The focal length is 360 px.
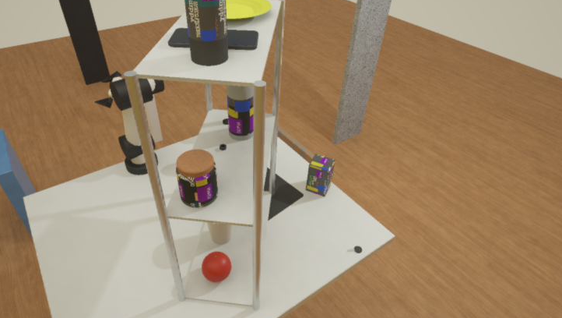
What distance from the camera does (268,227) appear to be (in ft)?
3.698

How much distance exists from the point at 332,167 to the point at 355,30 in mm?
1541

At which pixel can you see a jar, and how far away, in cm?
(197, 178), 69.1 cm

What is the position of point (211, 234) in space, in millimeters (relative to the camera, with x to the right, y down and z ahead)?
(-202, 217, 1034)

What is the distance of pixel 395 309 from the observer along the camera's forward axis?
6.406 ft

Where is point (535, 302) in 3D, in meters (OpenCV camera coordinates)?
(1.387, 0.785, 2.037)

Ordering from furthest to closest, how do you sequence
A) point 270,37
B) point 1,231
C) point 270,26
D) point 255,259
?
1. point 1,231
2. point 255,259
3. point 270,26
4. point 270,37

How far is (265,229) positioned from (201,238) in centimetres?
19.5

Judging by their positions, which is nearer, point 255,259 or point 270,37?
point 270,37

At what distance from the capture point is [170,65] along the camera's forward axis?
54.6 cm

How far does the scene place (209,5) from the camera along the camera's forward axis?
0.494 metres

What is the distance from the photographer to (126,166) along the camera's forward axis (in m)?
1.265

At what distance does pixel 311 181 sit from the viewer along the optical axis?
122.7 cm

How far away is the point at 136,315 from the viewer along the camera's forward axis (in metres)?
0.892

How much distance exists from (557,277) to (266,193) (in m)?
1.987

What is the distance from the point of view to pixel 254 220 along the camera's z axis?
0.699 metres

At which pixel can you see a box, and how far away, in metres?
[320,174], 1.192 metres

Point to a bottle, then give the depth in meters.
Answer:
(240, 111), 0.872 meters

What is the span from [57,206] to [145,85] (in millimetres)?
508

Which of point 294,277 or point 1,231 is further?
point 1,231
